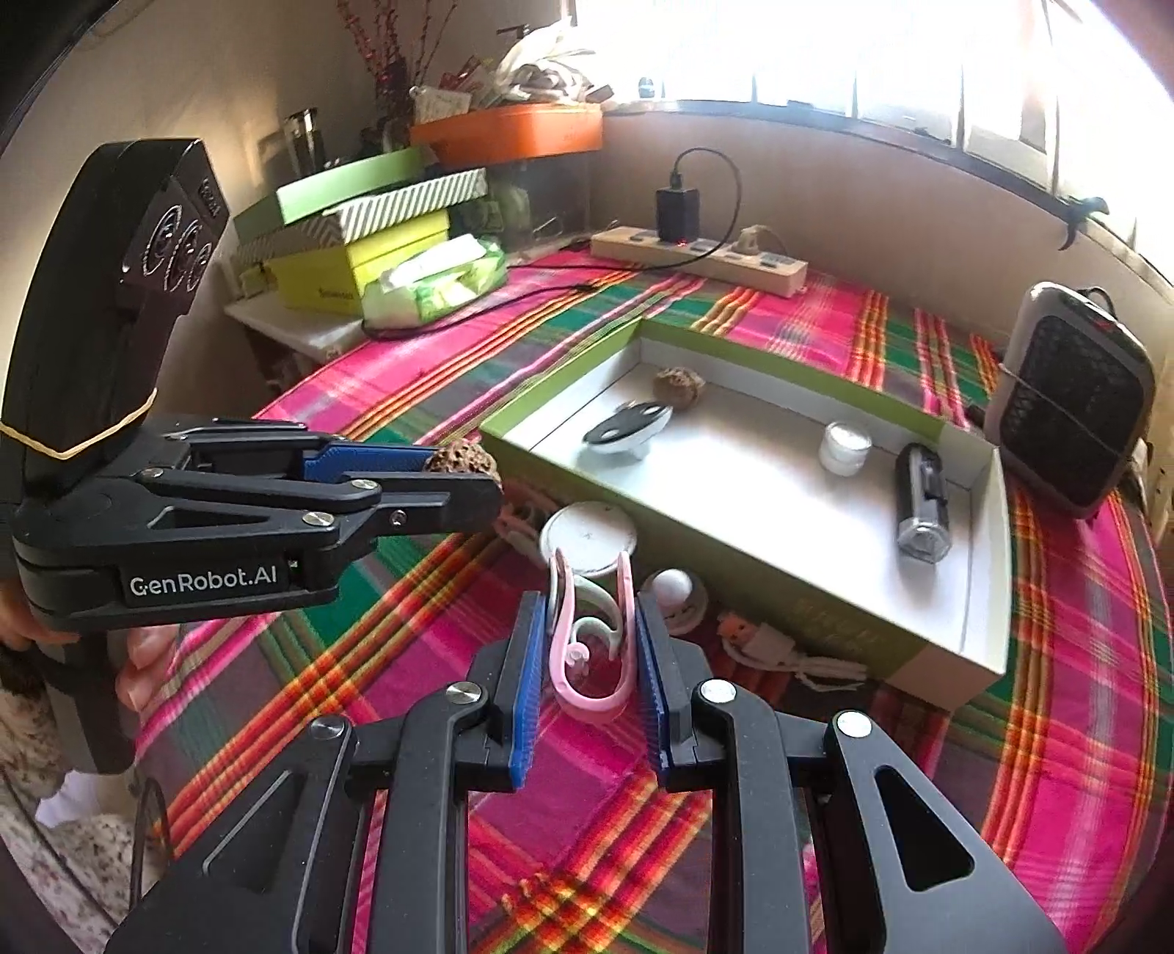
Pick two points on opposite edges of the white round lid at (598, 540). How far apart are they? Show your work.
Physical size: about 3.4 cm
Opposite edges: (547, 521), (631, 553)
Size in pixels = sqrt((631 - 547)^2 + (553 - 521)^2) = 90 px
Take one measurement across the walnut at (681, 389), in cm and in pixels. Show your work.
Physical size: about 2.7 cm
Opposite edges: (656, 376), (699, 398)
Size in pixels = sqrt((699 - 656)^2 + (398 - 376)^2) = 48 px
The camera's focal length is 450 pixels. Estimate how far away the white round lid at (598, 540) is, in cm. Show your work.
Distance = focal length * physical size / size in pixels = 450 * 3.4 / 90 = 17.0 cm
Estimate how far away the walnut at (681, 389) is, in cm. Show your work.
Distance = focal length * physical size / size in pixels = 450 * 2.7 / 48 = 25.3 cm
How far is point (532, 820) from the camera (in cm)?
11.8
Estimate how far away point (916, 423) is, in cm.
20.0
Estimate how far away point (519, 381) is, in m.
0.299
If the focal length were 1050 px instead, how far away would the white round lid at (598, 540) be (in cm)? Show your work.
Distance = focal length * physical size / size in pixels = 1050 * 3.4 / 90 = 39.7 cm
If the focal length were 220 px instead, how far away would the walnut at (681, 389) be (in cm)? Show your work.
Distance = focal length * physical size / size in pixels = 220 * 2.7 / 48 = 12.4 cm
